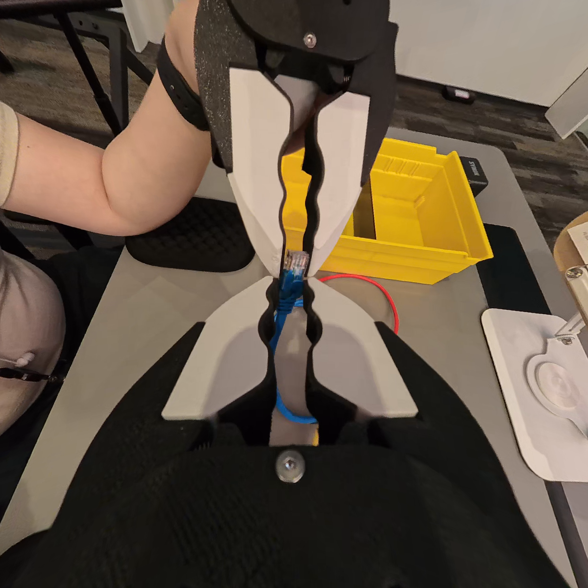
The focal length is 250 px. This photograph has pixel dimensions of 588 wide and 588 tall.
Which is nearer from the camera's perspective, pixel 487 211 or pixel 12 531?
pixel 12 531

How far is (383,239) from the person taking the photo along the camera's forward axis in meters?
0.437

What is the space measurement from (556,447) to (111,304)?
1.988ft

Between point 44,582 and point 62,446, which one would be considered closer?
point 44,582

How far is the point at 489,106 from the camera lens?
236.3 cm

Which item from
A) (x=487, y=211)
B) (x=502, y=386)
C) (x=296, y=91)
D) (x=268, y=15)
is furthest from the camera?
(x=487, y=211)

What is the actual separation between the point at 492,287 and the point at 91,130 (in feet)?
6.876

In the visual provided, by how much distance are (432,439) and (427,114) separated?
281.8 centimetres

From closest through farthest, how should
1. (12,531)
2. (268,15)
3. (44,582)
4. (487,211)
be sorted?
(44,582) < (268,15) < (12,531) < (487,211)

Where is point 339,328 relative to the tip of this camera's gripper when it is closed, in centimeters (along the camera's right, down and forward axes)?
(1.9, 2.0, -5.3)

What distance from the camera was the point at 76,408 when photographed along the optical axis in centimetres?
26.8

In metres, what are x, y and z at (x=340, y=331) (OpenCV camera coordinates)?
(0.017, 0.014, 0.091)

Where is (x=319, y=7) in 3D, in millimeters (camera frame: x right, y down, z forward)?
(10, -119, 102)

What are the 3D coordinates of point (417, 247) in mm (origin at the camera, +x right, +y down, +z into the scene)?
(153, -57, 305)

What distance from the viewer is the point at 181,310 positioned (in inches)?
13.07

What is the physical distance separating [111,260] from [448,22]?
9.811ft

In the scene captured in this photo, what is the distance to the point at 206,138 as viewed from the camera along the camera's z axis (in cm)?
24.1

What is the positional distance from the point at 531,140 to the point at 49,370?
341.6 centimetres

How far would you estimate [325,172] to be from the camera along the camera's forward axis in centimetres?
12.3

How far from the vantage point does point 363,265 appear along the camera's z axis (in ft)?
1.186

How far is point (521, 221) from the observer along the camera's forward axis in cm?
51.2

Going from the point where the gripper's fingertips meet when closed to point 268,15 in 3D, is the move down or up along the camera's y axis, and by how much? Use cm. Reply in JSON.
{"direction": "up", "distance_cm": 10.5}

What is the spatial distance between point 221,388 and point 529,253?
2.072ft

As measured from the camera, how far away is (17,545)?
214 mm

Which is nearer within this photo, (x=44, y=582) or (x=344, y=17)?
(x=44, y=582)

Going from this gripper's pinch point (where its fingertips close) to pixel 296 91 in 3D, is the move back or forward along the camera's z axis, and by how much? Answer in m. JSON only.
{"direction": "back", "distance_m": 0.018}

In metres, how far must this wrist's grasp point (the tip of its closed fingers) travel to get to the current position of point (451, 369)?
0.325
